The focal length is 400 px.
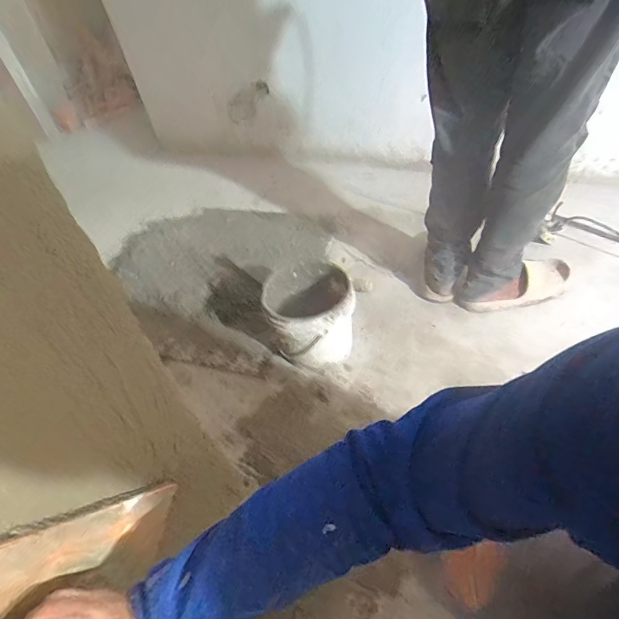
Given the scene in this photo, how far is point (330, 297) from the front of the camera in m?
0.928

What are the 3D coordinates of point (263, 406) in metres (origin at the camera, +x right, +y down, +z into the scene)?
(-0.102, 0.214, 0.884)

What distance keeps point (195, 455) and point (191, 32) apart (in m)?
1.651

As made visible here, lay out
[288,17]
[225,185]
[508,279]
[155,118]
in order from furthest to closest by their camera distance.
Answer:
1. [155,118]
2. [225,185]
3. [288,17]
4. [508,279]

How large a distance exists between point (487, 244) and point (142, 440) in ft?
2.560

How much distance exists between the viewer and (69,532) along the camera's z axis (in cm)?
30.7

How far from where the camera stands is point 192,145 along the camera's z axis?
1964mm

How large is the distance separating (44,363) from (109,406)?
0.073 m

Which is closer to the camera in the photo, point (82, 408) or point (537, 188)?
point (82, 408)

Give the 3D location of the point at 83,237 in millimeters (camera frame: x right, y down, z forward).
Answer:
(-160, -51, 283)

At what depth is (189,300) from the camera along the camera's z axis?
1129mm

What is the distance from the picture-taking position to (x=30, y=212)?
0.818 feet

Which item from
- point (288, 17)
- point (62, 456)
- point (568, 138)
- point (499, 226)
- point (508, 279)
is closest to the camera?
point (62, 456)

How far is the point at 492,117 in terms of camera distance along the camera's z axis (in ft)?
2.289

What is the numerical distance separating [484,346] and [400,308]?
226 mm

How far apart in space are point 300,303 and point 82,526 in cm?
67.6

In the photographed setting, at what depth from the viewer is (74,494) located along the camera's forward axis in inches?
12.80

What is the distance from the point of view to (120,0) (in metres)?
1.574

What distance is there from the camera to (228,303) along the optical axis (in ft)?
3.644

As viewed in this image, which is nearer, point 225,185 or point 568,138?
point 568,138

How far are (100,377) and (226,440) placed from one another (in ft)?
1.853

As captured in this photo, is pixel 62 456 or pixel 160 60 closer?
pixel 62 456

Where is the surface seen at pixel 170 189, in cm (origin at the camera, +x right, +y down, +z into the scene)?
(-58.2, -49.9, 167.2)
